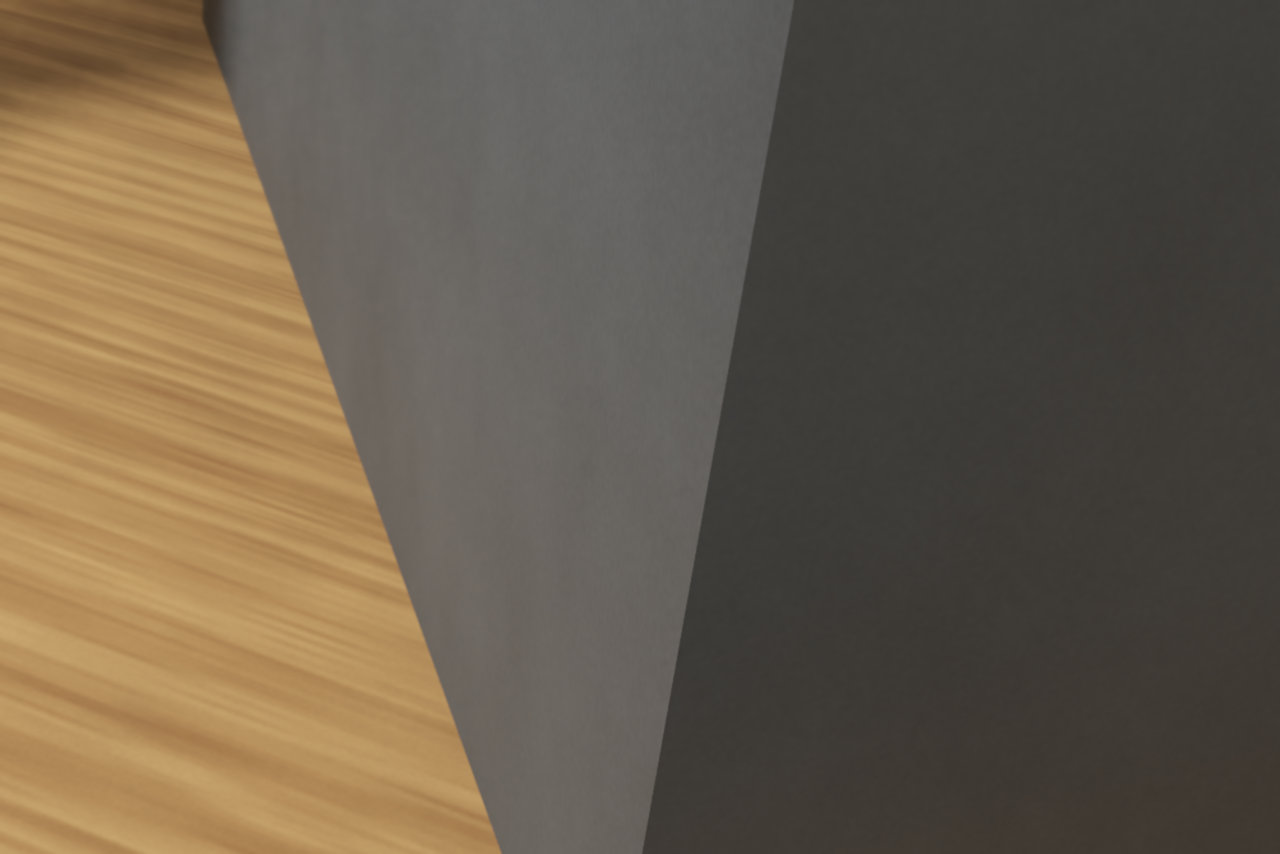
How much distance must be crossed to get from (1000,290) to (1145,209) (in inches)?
0.61

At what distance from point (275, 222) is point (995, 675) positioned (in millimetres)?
262

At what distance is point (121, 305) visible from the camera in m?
0.374

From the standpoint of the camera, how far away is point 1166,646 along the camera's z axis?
0.667 ft

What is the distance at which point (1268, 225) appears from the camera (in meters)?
0.178

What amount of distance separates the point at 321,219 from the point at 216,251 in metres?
0.049

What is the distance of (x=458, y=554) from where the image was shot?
266mm

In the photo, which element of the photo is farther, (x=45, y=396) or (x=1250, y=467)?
(x=45, y=396)

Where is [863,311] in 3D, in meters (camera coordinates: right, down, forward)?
(0.020, -0.010, 0.169)

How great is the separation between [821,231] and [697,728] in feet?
0.178

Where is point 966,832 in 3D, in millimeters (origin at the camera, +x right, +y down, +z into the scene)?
(36, 45, 208)

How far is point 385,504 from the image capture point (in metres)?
0.314

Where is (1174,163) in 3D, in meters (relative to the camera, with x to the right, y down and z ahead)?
(0.049, -0.024, 0.171)

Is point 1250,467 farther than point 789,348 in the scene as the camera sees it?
Yes

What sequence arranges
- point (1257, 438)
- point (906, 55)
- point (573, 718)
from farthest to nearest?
point (573, 718), point (1257, 438), point (906, 55)

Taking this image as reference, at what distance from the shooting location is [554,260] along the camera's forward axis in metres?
0.217

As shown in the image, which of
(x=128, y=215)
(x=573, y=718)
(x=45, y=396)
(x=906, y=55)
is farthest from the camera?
(x=128, y=215)

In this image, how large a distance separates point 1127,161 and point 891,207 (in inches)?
0.92

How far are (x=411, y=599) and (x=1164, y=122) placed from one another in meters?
0.162

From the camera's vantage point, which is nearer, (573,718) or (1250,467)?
(1250,467)

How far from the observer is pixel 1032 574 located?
0.629 ft

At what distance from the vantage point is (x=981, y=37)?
15.9 centimetres

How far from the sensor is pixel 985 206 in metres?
0.167
